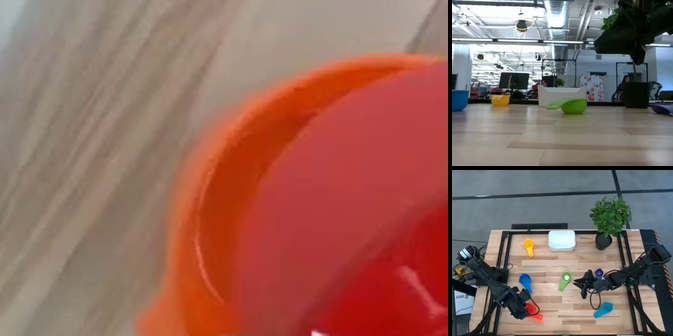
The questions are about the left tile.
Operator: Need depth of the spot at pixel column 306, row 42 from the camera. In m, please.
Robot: Roughly 0.204 m
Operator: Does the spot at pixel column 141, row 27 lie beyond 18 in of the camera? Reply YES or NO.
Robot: NO
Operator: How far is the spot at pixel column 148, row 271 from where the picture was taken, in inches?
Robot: Roughly 8.1 in
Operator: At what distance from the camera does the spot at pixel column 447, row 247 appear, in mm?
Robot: Roughly 147 mm
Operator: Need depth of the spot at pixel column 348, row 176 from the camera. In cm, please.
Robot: Roughly 11.6 cm
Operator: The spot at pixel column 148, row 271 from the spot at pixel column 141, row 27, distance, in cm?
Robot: Roughly 6.8 cm
